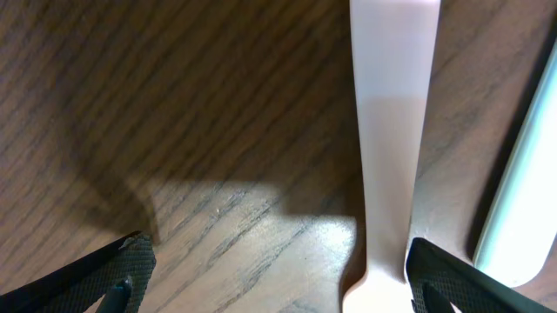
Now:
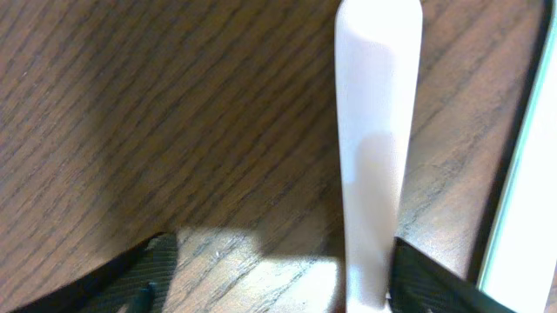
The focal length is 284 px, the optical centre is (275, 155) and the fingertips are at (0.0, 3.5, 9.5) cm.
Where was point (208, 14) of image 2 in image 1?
out of view
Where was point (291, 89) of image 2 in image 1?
[293, 34]
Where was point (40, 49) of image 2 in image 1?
out of view
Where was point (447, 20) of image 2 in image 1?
out of view
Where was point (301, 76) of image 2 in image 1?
[305, 18]
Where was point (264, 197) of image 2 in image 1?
[265, 153]
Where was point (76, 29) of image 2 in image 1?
out of view
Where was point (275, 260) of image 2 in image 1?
[277, 216]
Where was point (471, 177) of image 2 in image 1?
[482, 131]
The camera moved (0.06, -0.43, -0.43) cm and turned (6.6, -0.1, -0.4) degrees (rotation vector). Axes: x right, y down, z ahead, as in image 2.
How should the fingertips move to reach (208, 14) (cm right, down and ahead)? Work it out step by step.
In image 1: out of view, so can't triangulate
Estimated depth: about 8.0 cm
Right of the camera = (x - centre x) * depth / focal length = (208 - 275) * 8.0 / 284 = -1.9 cm
Down from the camera = (y - centre y) * depth / focal length = (14 - 155) * 8.0 / 284 = -4.0 cm
Offset = (right, down, depth) - fingertips = (-1.9, -4.0, 8.0) - (0.0, 3.5, 9.5) = (-1.9, -7.5, -1.5) cm
If I closed now, would that point be between the fingertips? no
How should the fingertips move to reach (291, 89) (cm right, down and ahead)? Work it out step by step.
In image 1: (293, 34)
Lens distortion: small
Without the rotation = (293, 34) rotated by (-6.6, 0.1, 0.4) degrees = (293, 71)
Parallax in y = 71 - 89 = -18 px
Pixels from centre = 71 - 155 = -84 px
Depth = (focal length * move down - pixels from centre * move ahead) / parallax = (284 * (-0.43) - (-84) * (-0.43)) / (-18) = (-122.12 - 36.12) / (-18) = -158.24 / (-18) = 8.8 cm
Right of the camera = (x - centre x) * depth / focal length = (291 - 275) * 8.8 / 284 = 0.5 cm
Down from the camera = (y - centre y) * depth / focal length = (89 - 155) * 8.8 / 284 = -2.0 cm
Offset = (right, down, depth) - fingertips = (0.5, -2.0, 8.8) - (0.0, 3.5, 9.5) = (0.5, -5.5, -0.7) cm
If I closed now, would that point be between the fingertips? no
